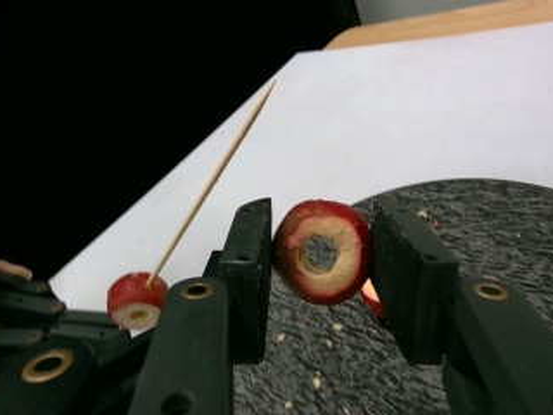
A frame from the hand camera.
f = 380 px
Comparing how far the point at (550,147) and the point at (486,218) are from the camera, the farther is the point at (550,147).
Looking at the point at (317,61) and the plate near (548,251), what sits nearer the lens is the plate near (548,251).
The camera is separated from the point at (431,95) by 31.1 centimeters.
